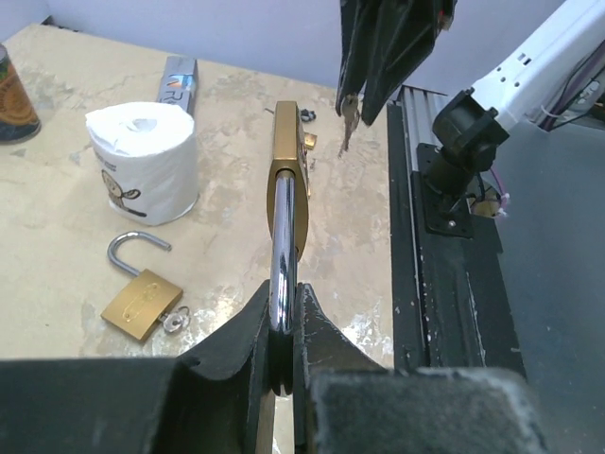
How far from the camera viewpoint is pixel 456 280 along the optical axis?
0.477m

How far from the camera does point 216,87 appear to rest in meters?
0.666

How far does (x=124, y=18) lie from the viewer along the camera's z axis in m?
0.729

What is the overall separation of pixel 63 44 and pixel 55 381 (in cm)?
84.4

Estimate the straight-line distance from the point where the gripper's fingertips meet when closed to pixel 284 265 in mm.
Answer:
40

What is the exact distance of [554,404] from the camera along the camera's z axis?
0.393m

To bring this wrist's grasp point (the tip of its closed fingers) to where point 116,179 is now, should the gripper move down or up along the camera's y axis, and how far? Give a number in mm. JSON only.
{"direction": "up", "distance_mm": 80}

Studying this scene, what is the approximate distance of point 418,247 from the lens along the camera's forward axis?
0.508 m

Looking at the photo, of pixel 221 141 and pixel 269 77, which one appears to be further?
pixel 269 77

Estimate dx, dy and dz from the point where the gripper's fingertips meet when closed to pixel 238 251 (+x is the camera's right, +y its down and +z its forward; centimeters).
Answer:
(-7.8, 0.2, 30.9)

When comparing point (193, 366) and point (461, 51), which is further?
point (461, 51)

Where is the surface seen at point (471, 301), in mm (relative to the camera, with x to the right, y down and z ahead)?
(204, 89, 460)

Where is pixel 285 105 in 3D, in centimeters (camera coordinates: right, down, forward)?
(-1.0, -5.3, 15.7)

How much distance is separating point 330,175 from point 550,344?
365mm

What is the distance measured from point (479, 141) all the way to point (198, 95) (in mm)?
463

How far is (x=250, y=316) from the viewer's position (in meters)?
0.104

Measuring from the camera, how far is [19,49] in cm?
63.9

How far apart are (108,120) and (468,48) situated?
0.647 metres

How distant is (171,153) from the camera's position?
0.397m

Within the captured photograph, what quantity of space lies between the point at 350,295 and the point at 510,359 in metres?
0.196

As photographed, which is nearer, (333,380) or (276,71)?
(333,380)

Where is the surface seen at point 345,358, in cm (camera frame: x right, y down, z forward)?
(0.8, 2.7, 7.6)

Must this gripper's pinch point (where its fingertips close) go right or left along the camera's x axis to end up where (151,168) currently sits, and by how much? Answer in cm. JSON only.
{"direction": "left", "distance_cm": 16.0}

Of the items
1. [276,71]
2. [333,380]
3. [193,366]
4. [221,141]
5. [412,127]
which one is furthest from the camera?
[276,71]

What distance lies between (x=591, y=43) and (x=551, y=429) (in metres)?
0.418

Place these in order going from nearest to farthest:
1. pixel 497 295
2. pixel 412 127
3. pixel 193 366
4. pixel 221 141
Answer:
pixel 193 366
pixel 497 295
pixel 221 141
pixel 412 127

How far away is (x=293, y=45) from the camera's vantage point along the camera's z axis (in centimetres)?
72.6
